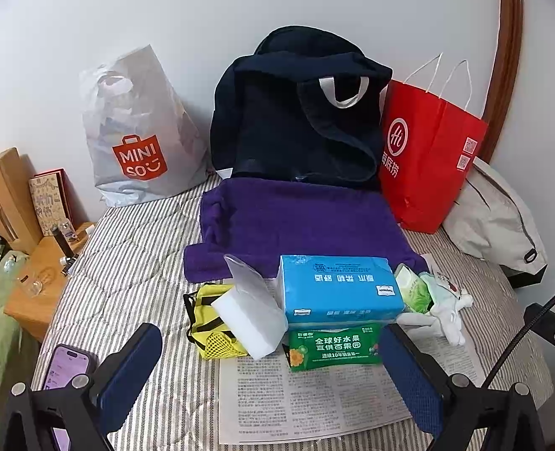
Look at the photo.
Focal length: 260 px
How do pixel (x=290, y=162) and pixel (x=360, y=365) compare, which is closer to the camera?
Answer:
pixel (x=360, y=365)
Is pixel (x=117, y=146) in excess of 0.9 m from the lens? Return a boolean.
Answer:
false
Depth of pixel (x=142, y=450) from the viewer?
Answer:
0.166 m
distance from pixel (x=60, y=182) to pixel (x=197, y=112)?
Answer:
0.483 m
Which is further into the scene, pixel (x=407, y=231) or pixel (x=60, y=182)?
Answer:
pixel (x=60, y=182)
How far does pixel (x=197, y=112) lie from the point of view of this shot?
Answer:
0.553 m
